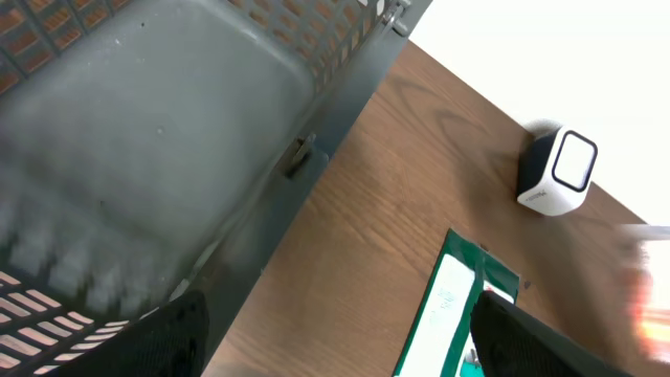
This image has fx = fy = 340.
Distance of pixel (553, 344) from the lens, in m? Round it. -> 0.06 m
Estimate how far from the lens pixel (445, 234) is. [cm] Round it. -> 49 cm
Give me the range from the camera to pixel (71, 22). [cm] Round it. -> 33 cm
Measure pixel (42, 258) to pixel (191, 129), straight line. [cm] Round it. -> 18 cm
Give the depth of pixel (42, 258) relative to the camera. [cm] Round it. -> 30 cm
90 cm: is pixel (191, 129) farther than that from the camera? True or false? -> False
